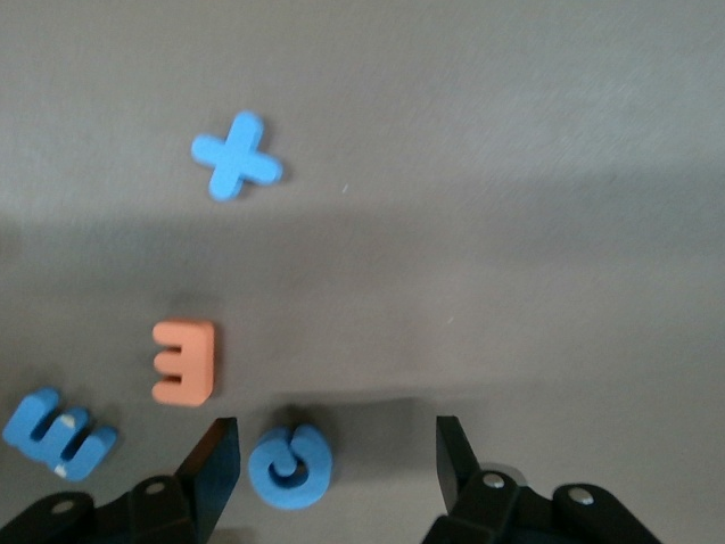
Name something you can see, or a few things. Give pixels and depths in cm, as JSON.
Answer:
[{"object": "round blue letter", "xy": [290, 466], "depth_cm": 16.8}]

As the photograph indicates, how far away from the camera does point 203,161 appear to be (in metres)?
0.151

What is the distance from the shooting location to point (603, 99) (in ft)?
0.487

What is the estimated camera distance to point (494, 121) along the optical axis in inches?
5.95

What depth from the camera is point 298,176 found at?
0.516 feet

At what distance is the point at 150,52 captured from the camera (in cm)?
15.2

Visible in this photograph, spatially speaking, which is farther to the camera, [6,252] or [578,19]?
[6,252]

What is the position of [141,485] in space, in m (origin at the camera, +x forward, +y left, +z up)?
(0.110, 0.056, -0.054)

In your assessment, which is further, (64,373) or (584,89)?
(64,373)

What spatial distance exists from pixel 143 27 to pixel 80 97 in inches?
1.32

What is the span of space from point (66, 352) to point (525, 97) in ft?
0.644

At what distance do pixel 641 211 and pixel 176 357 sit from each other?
0.578 ft

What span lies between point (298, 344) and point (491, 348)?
73 mm

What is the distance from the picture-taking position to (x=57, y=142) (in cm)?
15.9

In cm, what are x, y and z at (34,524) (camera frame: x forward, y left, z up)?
(9.7, 7.2, -5.5)

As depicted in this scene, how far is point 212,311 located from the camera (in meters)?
0.167

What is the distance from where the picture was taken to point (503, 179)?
0.506 feet

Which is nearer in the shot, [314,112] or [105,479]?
[314,112]
